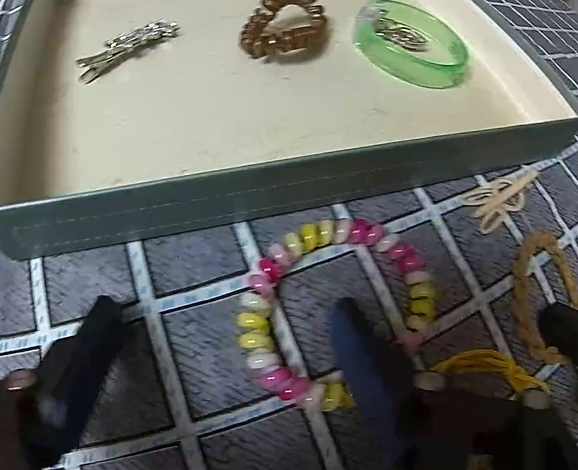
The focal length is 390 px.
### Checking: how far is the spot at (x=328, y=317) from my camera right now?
Looks like 0.129 m.

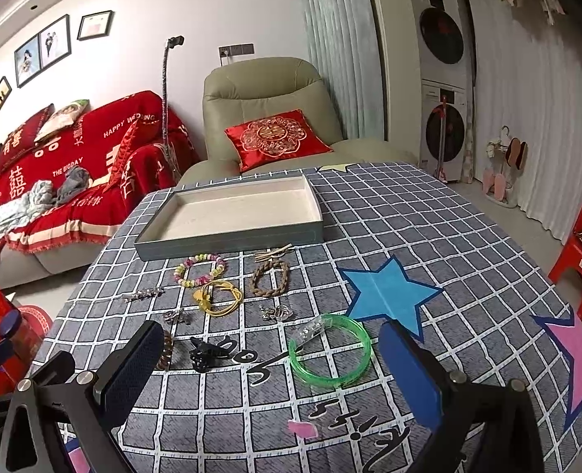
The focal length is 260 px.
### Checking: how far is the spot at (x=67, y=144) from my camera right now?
Looks like 1.178 m.

